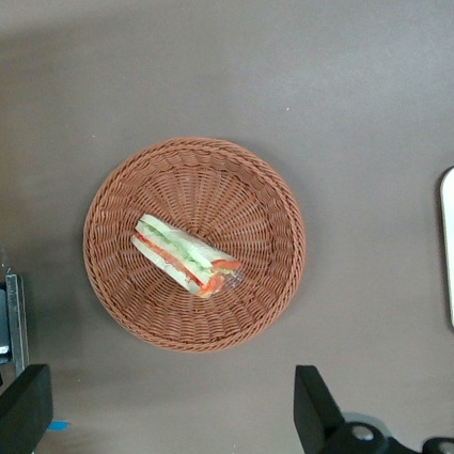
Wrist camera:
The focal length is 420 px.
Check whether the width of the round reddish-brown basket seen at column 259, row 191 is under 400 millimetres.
yep
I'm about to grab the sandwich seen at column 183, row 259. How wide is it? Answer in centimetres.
5.7 centimetres
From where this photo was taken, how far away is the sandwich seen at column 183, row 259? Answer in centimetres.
49.9 centimetres
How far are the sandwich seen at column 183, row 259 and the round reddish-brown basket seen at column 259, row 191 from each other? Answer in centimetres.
14.4 centimetres
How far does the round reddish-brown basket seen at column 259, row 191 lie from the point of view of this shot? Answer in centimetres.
55.7 centimetres
